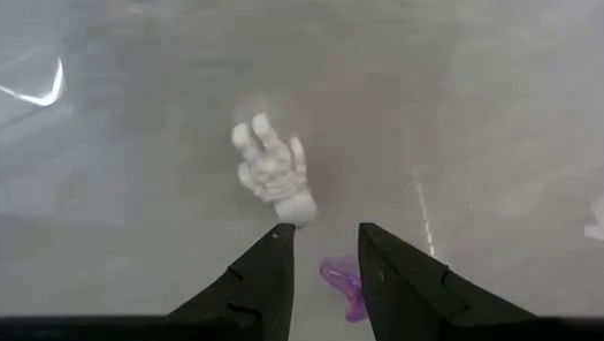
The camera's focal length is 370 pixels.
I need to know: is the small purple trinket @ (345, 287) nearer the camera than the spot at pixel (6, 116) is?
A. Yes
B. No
B.
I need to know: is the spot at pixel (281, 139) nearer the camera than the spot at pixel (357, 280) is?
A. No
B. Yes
B.
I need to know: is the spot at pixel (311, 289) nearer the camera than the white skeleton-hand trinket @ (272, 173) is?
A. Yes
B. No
B.
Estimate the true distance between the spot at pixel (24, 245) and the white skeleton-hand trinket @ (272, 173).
3 in
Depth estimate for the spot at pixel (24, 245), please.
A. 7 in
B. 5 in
B.
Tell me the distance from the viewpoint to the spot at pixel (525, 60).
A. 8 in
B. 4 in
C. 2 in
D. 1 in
B.
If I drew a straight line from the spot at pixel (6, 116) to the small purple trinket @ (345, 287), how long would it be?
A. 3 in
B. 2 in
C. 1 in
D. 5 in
D.
